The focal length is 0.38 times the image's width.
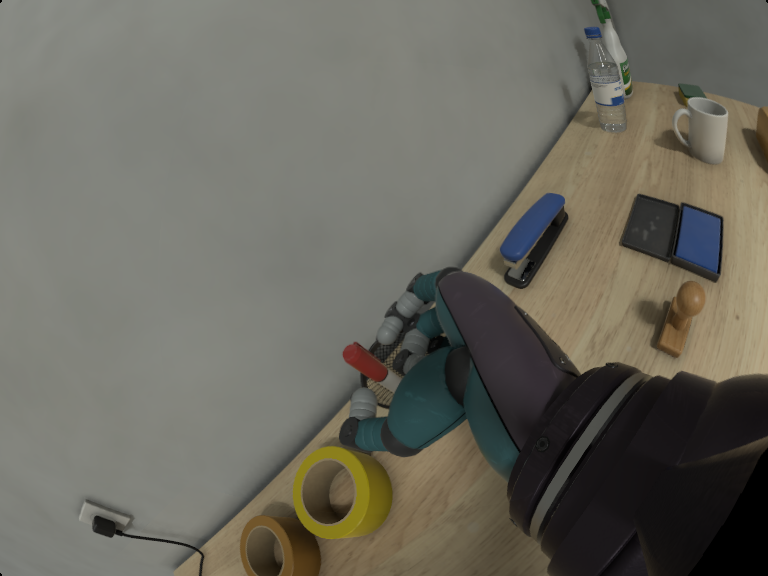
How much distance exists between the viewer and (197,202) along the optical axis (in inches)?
8.16

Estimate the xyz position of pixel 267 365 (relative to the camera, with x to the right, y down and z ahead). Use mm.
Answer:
(-133, 88, 302)

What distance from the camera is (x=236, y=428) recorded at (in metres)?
0.303

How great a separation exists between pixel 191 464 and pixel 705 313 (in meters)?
0.653

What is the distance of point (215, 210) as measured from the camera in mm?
219

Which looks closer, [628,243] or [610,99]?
[628,243]

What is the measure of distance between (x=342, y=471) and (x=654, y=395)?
357 millimetres

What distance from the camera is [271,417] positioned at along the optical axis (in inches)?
12.91

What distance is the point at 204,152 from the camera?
195mm

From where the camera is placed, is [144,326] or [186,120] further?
[144,326]

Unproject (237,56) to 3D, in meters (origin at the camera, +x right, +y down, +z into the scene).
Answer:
(-0.130, -0.205, 0.173)

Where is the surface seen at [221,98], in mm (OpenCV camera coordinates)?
(-140, -164, 183)

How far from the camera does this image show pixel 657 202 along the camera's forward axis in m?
0.266

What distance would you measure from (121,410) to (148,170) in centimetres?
25.8

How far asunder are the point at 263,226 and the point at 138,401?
24.3 centimetres

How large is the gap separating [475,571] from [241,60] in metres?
0.512

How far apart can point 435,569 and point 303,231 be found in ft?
1.212

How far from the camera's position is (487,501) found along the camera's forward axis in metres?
0.210

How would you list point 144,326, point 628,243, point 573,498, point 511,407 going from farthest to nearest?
point 628,243
point 144,326
point 511,407
point 573,498

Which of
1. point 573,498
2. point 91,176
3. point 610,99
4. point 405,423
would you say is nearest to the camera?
point 573,498

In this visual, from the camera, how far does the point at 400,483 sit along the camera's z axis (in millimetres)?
266

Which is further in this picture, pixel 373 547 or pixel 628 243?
pixel 628 243

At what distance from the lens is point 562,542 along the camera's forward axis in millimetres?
34
